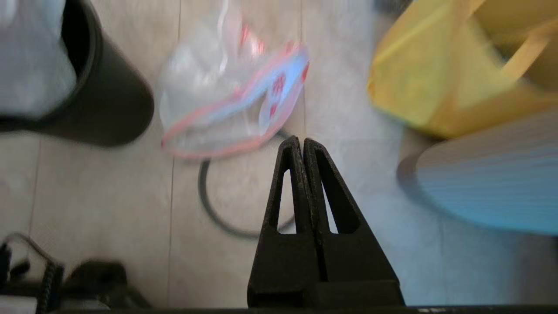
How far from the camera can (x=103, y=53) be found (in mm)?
413

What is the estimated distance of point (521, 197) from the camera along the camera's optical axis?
13.22 inches

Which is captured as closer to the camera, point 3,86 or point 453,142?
point 3,86

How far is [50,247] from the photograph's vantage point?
1.949ft

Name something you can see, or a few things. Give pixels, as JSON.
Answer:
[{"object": "hoop", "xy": [206, 201]}]

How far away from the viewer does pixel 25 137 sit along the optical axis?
62.7 cm

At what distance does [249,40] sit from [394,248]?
551mm

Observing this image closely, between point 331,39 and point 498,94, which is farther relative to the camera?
point 331,39

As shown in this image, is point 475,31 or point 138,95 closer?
point 475,31

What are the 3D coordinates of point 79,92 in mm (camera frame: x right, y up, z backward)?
(-280, 90, -386)

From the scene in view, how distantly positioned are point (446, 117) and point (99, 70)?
0.58 meters

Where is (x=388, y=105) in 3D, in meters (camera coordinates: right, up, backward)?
(0.234, 0.113, -0.608)

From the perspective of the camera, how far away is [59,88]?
396mm

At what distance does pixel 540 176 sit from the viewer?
0.29m

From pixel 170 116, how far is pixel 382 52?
469 mm

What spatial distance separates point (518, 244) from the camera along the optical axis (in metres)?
0.64

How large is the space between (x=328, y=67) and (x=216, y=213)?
425 mm

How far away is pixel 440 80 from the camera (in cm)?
49.5
